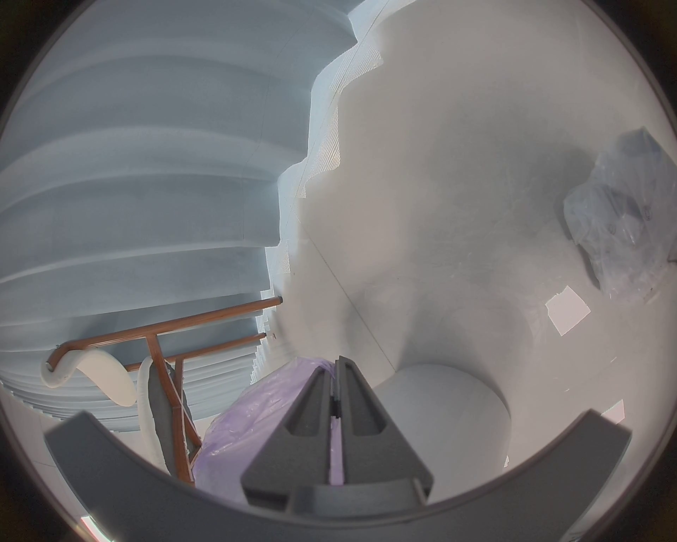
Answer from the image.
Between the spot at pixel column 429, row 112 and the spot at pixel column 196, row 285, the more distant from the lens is the spot at pixel column 196, row 285.
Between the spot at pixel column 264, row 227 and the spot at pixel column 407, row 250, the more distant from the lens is the spot at pixel column 264, row 227.
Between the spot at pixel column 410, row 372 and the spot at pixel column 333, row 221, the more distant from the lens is the spot at pixel column 333, row 221.
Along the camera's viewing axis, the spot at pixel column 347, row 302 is 33.6 cm out.
